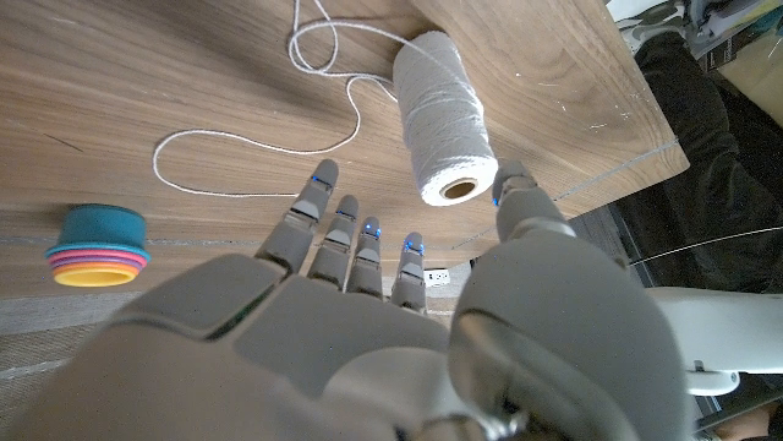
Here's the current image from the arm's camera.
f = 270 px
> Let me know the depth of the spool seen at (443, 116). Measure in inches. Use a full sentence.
The spool seen at (443, 116) lies at roughly 6.3 inches from the camera.
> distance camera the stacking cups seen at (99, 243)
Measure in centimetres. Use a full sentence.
The stacking cups seen at (99, 243) lies at roughly 25.3 centimetres from the camera.
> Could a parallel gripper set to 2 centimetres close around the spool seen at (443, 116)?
no
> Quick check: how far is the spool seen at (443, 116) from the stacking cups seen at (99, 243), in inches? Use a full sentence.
Taking depth into account, the spool seen at (443, 116) and the stacking cups seen at (99, 243) are 12.7 inches apart.
